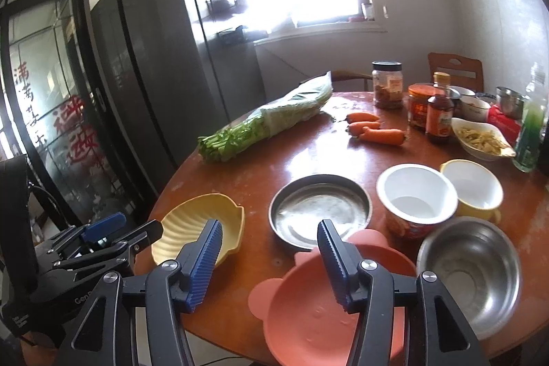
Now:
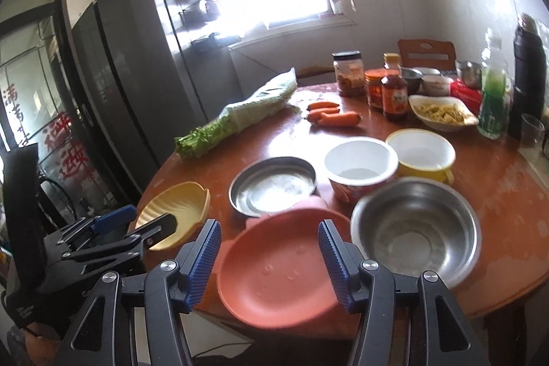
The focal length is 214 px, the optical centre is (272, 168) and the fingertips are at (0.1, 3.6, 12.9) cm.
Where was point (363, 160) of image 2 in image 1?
[419, 191]
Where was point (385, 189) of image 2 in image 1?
[445, 228]
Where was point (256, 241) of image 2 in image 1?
[308, 280]
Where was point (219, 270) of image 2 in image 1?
[266, 312]
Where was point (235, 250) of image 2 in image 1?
[284, 289]
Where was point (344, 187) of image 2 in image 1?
[404, 223]
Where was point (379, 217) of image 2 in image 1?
[435, 257]
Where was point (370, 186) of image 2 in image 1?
[432, 225]
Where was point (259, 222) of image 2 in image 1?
[311, 257]
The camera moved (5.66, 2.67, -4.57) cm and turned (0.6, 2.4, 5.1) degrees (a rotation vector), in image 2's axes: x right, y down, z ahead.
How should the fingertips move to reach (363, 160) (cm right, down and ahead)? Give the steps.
Same point in image 1: (419, 191)
Lens distortion: too large to triangulate
Depth ≈ 30.5 cm
Right of the camera ≈ 14.0 cm
Down from the camera ≈ -1.2 cm
From the fingertips = (right, down, depth) - fingertips = (14.0, -1.2, 30.5) - (0.1, 3.6, 12.9) = (13.9, -4.8, 17.6) cm
Would closing now pinch that exact spot? no
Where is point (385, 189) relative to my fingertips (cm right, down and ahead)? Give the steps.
Same point in image 1: (445, 228)
Lens distortion: too large to triangulate
Depth ≈ 22.1 cm
Right of the camera ≈ 13.1 cm
Down from the camera ≈ 2.4 cm
From the fingertips = (right, down, depth) - fingertips = (13.1, 2.4, 22.1) - (0.1, 3.6, 12.9) = (13.0, -1.2, 9.2) cm
Would closing now pinch that exact spot? no
